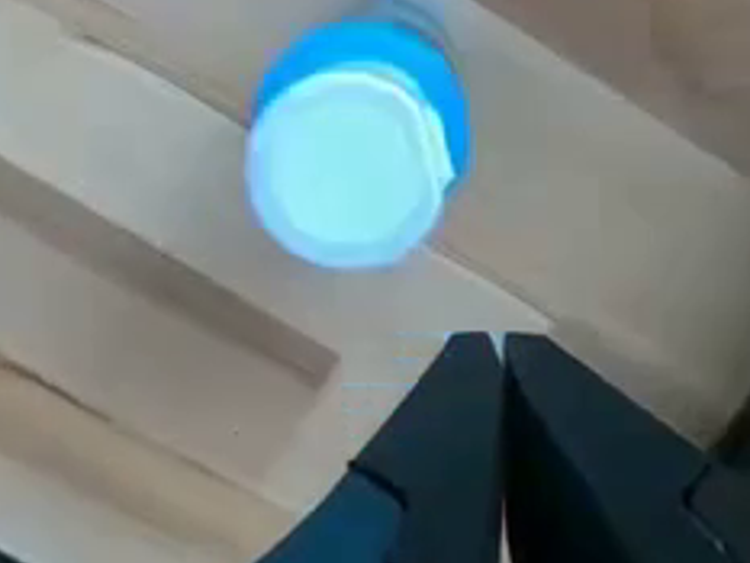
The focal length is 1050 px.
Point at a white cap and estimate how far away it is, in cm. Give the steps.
Location: (352, 175)
Endpoints: (249, 168), (452, 168)
Apparent span = 452 - 249 = 203 px
True span: about 2.7 cm
Depth = focal length * true span / apparent span = 1050 * 2.7 / 203 = 14.0 cm
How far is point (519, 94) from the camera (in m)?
0.235
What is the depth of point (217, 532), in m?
0.264
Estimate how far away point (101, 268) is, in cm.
24.7
